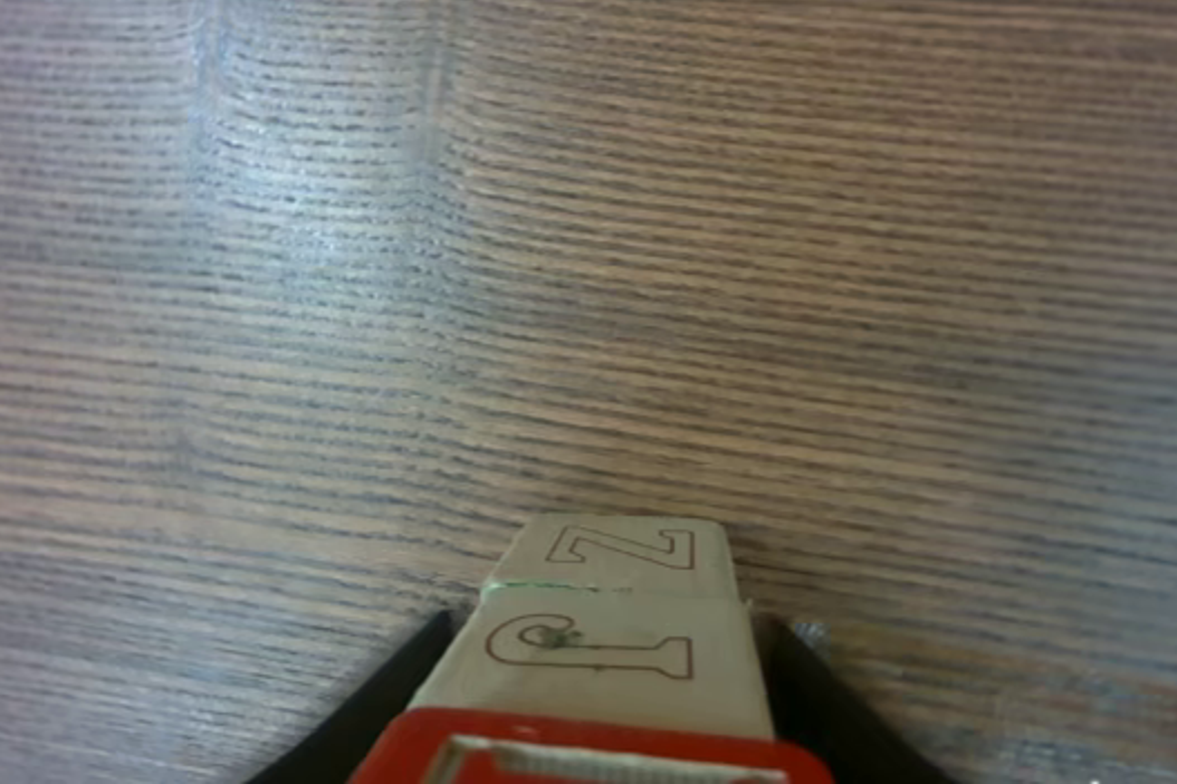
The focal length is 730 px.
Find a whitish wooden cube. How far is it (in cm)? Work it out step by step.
Pixel: (628, 660)
Edges: (457, 643), (758, 669)
Size in the image = sqrt((758 - 457)**2 + (669 - 643)**2) = 302 px
True size ~ 3.0 cm
Distance = focal length * true size / size in the image = 730 * 3.0 / 302 = 7.3 cm
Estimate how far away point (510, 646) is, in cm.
7.2
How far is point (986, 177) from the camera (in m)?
0.105
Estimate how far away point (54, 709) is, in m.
0.129
